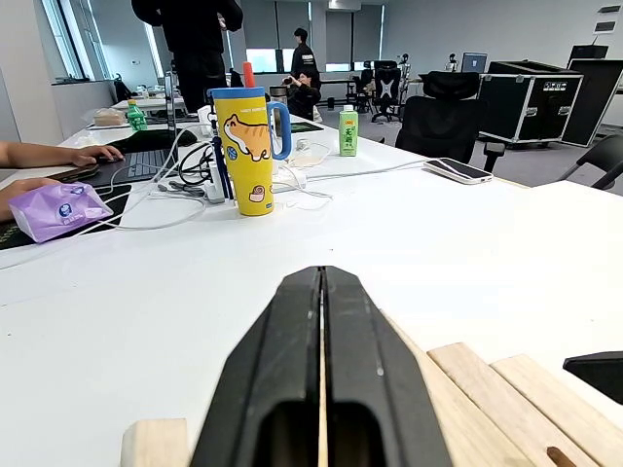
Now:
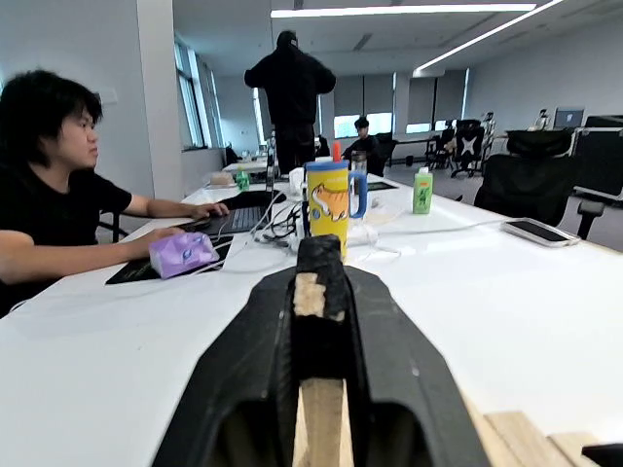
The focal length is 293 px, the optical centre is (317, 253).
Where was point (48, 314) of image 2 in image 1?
out of view
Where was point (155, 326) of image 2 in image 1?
[27, 306]
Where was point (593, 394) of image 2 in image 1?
[519, 317]
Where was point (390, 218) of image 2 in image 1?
[318, 161]
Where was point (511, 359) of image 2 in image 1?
[444, 292]
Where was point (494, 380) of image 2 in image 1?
[431, 315]
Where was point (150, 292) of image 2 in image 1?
[23, 261]
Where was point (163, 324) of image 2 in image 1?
[39, 302]
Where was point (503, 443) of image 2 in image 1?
[451, 378]
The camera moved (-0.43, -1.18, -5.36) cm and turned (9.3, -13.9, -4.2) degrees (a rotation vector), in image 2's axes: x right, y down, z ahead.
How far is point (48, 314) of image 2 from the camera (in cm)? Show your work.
In image 1: out of view, so can't triangulate
Depth by eye ≈ 51.4 cm
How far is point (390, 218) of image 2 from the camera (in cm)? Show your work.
In image 1: (318, 161)
Lens distortion: small
Without the rotation = (318, 161) rotated by (-9.3, 13.9, 4.2) degrees = (394, 212)
Shift in y = 212 − 218 = -6 px, too small to triangulate
Depth by eye ≈ 93.0 cm
